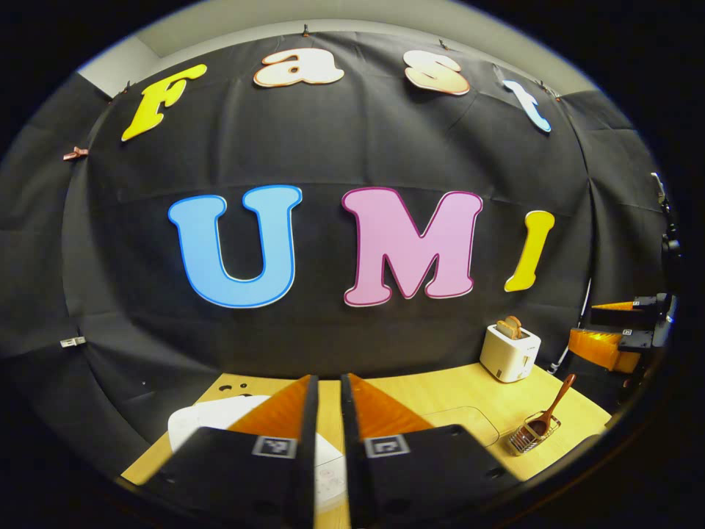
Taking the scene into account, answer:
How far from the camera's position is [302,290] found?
572 millimetres

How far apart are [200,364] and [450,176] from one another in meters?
1.007

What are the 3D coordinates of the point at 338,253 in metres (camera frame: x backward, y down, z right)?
(-0.551, -0.028, -0.033)

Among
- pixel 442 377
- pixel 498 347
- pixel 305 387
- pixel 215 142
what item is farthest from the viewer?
pixel 442 377

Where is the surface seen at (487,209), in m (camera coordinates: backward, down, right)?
(-0.537, -0.163, 0.362)

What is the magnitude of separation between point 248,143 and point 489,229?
65.6 centimetres

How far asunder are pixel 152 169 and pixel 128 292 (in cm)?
45.2

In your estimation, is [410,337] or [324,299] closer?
[324,299]

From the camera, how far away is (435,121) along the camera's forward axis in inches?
19.07

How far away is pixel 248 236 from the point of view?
51.0 centimetres

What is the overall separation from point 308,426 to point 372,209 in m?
0.495

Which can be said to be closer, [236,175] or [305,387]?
[305,387]

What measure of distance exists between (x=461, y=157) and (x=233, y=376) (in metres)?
1.067

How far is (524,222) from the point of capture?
0.544 metres

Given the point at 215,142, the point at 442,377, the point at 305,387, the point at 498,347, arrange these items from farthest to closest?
the point at 442,377
the point at 498,347
the point at 215,142
the point at 305,387

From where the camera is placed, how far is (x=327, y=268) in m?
0.560

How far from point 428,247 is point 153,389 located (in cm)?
108.6

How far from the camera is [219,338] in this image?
59.3cm

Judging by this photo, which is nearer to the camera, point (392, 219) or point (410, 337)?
point (392, 219)

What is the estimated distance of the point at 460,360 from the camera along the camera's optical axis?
719mm

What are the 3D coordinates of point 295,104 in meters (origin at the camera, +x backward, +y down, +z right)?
(-0.442, -0.448, -0.124)

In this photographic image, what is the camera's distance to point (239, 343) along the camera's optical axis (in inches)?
23.90

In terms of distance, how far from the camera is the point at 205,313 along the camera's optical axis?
21.96 inches
